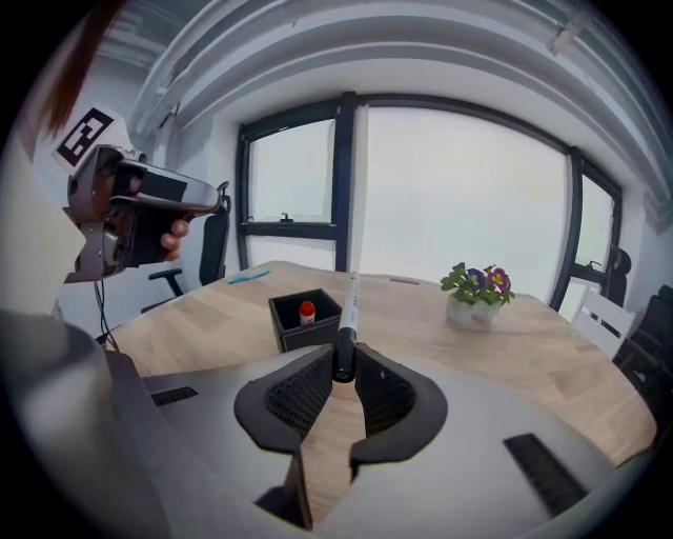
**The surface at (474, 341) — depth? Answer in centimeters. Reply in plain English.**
The depth of the surface at (474, 341) is 28.0 centimeters.

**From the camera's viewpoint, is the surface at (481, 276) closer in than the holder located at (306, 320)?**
nope

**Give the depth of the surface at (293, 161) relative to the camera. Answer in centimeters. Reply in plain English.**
The surface at (293, 161) has a depth from the camera of 95.6 centimeters.

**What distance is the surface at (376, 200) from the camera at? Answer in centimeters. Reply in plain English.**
The z-distance from the camera to the surface at (376, 200) is 90.6 centimeters.

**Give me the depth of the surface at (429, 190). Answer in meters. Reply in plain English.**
The estimated depth of the surface at (429, 190) from the camera is 0.797 meters.

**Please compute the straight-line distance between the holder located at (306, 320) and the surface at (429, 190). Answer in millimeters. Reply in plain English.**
Going straight from the holder located at (306, 320) to the surface at (429, 190) covers 968 millimeters.

